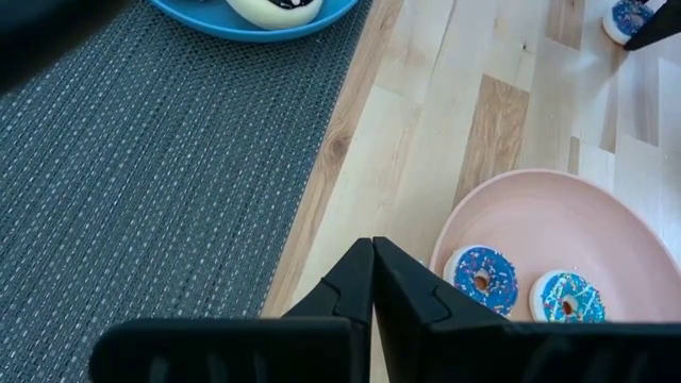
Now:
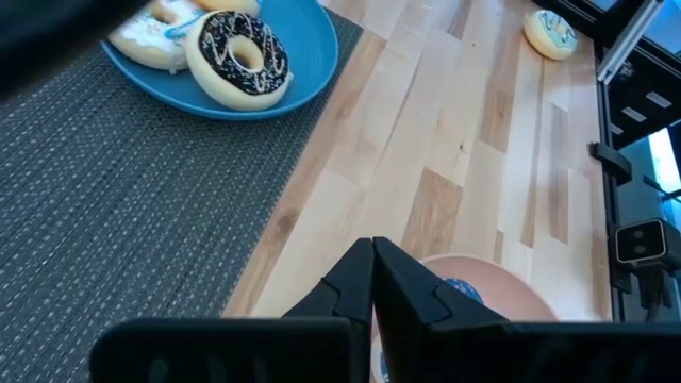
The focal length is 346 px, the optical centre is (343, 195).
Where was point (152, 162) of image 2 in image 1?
[196, 97]
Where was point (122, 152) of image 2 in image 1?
[166, 90]
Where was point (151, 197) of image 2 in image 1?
[201, 132]
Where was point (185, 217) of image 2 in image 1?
[237, 149]
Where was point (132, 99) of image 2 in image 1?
[166, 34]
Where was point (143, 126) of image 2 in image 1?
[181, 60]
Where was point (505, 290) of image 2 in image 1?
[586, 199]
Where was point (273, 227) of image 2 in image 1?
[327, 151]
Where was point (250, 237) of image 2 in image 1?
[304, 164]
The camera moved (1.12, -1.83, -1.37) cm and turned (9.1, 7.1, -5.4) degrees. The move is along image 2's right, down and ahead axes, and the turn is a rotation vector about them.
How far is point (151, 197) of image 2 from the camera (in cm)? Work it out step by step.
Match in image 1: (201, 132)
Lens distortion: small
With the camera's turn undone = (201, 132) rotated by (-9.1, -7.1, 5.4) degrees = (156, 170)
Shift in y = 170 - 197 = -27 px
Pixels from centre = 170 - 195 = -25 px
Depth = (focal length * move down - pixels from centre * move ahead) / shift = (346 * (-1.83) - (-25) * (-1.37)) / (-27) = (-633.18 - 34.25) / (-27) = -667.43 / (-27) = 24.7 cm
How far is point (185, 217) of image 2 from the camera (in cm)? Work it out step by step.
Match in image 1: (237, 149)
Lens distortion: small
With the camera's turn undone = (237, 149) rotated by (-9.1, -7.1, 5.4) degrees = (192, 191)
Shift in y = 191 - 217 = -26 px
Pixels from centre = 191 - 195 = -4 px
Depth = (focal length * move down - pixels from centre * move ahead) / shift = (346 * (-1.83) - (-4) * (-1.37)) / (-26) = (-633.18 - 5.48) / (-26) = -638.66 / (-26) = 24.6 cm
